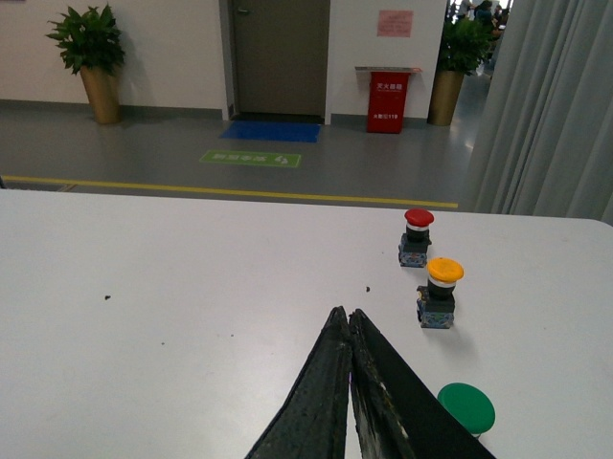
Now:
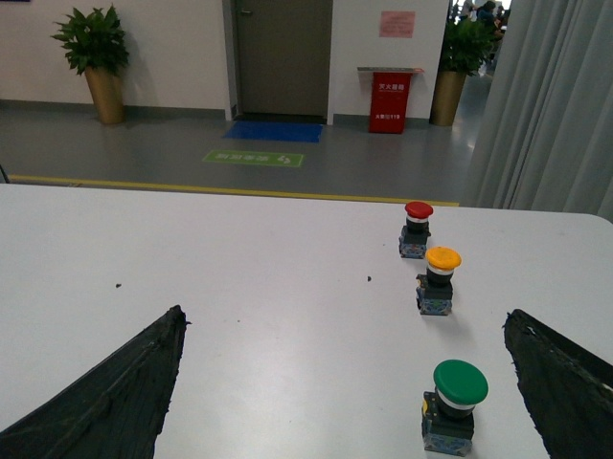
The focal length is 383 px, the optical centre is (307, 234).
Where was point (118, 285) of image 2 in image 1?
[107, 297]
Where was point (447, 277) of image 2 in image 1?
[449, 290]
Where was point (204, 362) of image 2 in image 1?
[195, 381]
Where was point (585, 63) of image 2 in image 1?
[586, 64]
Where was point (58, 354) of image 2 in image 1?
[42, 372]
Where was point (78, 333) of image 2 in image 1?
[63, 349]
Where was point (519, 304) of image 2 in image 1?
[523, 316]
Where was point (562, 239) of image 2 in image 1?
[566, 246]
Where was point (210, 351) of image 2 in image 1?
[201, 368]
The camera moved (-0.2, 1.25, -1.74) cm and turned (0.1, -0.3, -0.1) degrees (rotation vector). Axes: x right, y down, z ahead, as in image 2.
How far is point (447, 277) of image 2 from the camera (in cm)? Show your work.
In image 1: (449, 290)
Lens distortion: small
With the camera's turn undone = (449, 290) rotated by (-0.1, 0.3, 0.1) degrees = (451, 291)
Shift in y = 291 − 277 = 14 px
Pixels from centre = 291 − 234 = 57 px
Depth = (focal length × move down − pixels from centre × move ahead) / shift = (383 × 1.25 − 57 × (-1.74)) / 14 = (478.75 − (-99.18)) / 14 = 577.93 / 14 = 41.3 cm
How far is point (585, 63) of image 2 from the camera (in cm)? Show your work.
In image 1: (586, 64)
Lens distortion: small
With the camera's turn undone = (586, 64) rotated by (-0.1, 0.3, 0.1) degrees = (589, 65)
Shift in x = 589 − 585 = 4 px, too small to triangulate
Depth ≈ 97.1 cm
